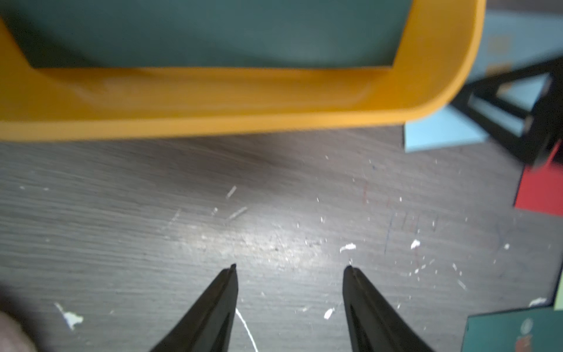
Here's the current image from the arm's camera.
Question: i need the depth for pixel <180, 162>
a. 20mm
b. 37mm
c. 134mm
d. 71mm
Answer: c

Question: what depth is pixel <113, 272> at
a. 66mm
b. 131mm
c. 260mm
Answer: b

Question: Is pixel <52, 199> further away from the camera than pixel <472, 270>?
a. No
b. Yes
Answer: a

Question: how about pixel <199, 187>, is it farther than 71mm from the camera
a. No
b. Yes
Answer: b

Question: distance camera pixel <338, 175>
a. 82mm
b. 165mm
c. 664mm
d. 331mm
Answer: b

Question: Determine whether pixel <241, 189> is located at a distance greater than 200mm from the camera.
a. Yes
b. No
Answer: b

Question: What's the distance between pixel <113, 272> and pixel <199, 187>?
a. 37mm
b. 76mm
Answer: b

